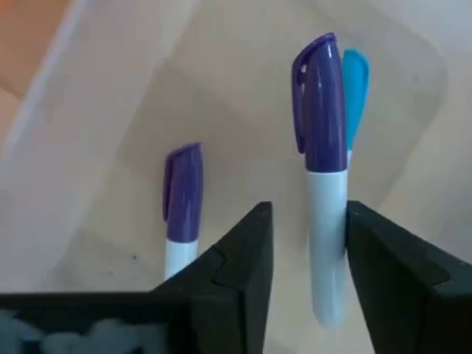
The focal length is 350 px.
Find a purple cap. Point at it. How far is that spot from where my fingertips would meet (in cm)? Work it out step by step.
Where the fingertips would meet: pixel (316, 221), depth ≈ 10.9 cm
Purple cap: pixel (184, 175), depth ≈ 13.4 cm
Ahead = object depth - fingertip depth = 13.4 - 10.9 = 2.5 cm
Right of the fingertips ≈ -4.9 cm
Down from the fingertips ≈ -1.3 cm
Total distance = √(ahead² + right² + down²) = √(2.5² + (-4.9)² + (-1.3)²) = 5.7 cm
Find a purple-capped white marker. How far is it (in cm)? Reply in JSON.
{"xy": [316, 69], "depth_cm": 9.7}
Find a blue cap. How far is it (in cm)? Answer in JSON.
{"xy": [355, 66], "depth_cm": 13.3}
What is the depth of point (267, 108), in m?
0.142
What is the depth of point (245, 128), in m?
0.142
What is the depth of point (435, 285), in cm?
6.1
